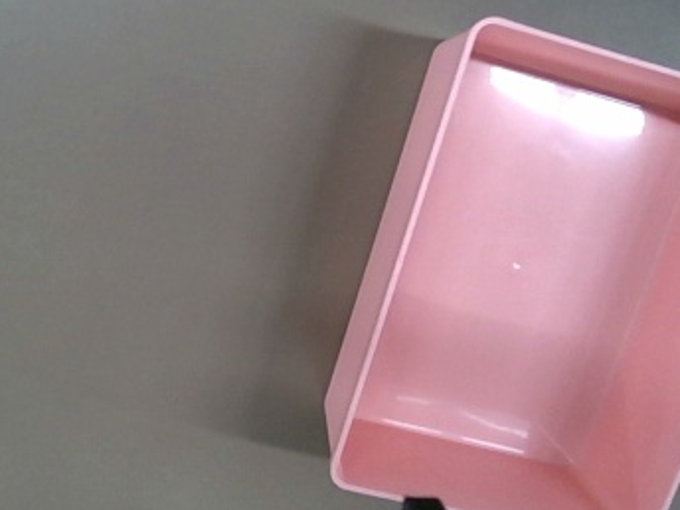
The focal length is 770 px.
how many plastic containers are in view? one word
One
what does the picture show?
An empty pink plastic bin sits on a plain grey surface, partly cut off at the right side of the frame.
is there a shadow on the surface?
Yes, there's a dark shadow on the grey surface.
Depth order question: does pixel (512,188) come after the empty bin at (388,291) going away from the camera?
yes
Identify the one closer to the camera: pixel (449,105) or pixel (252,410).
pixel (449,105)
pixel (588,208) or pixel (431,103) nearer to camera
pixel (431,103)
